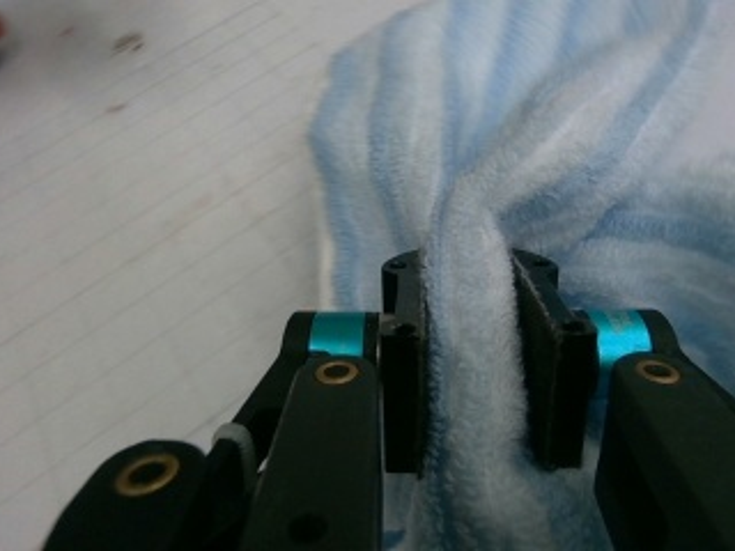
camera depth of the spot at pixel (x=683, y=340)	11 centimetres
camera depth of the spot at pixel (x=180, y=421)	16 centimetres
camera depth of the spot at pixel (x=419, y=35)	17 centimetres
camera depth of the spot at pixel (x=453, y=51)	16 centimetres
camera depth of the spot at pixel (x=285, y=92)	23 centimetres
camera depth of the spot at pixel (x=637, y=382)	6 centimetres
